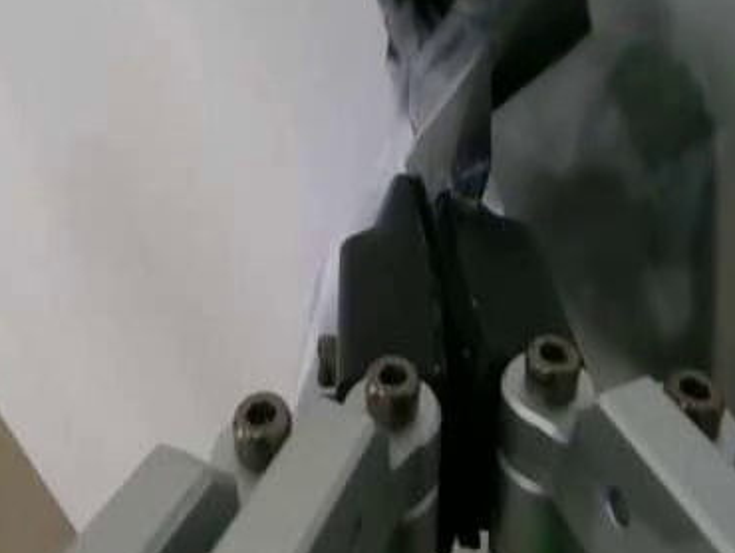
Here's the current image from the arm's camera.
From the lens, the point at (477, 327) is about 102 millimeters away.
The range from the camera to the point at (412, 251) is 116 millimeters.
The camera is separated from the point at (74, 221) by 452 millimeters.
From where the picture was taken, the point at (481, 86) is about 142 millimeters away.
Weighing the point at (151, 42) against the point at (640, 506) for camera distance, the nearer is the point at (640, 506).
